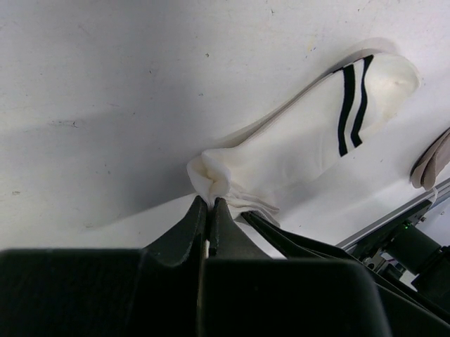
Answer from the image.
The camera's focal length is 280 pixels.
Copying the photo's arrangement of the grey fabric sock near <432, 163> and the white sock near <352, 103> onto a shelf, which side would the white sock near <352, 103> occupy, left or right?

Left

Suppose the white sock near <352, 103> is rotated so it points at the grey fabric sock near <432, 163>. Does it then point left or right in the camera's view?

Right

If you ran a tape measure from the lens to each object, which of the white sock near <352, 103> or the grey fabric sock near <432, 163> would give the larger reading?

The grey fabric sock

